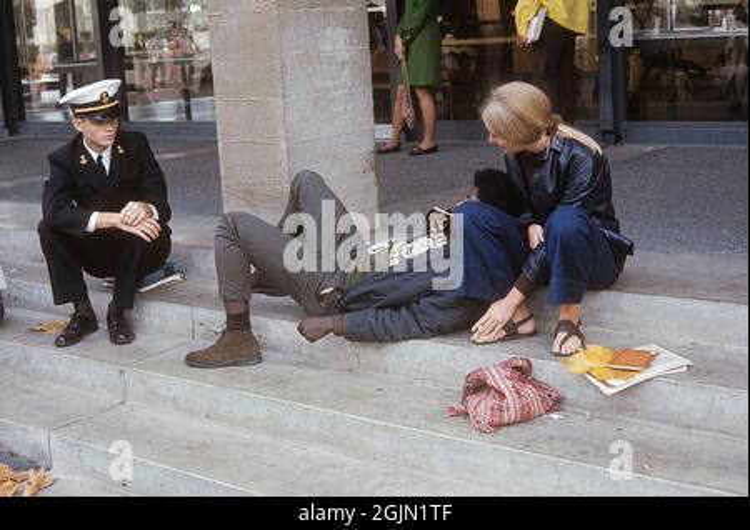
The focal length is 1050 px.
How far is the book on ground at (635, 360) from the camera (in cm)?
395.3
